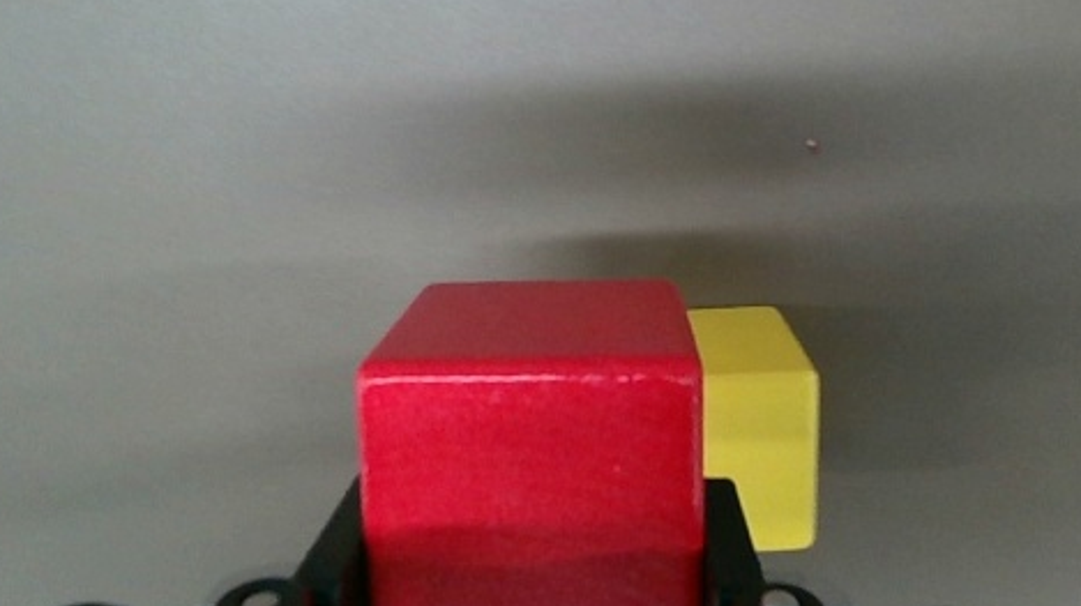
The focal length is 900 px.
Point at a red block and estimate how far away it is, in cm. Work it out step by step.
Position in the image: (528, 411)
Edges: (362, 483), (701, 475)
Size in the image = √((701 − 362)² + (483 − 475)²) = 339 px
Real size ≈ 4.9 cm
Distance = focal length × real size ÷ size in the image = 900 × 4.9 ÷ 339 = 13.0 cm
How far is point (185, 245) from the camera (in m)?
0.248
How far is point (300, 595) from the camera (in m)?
0.117
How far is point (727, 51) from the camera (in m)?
0.240
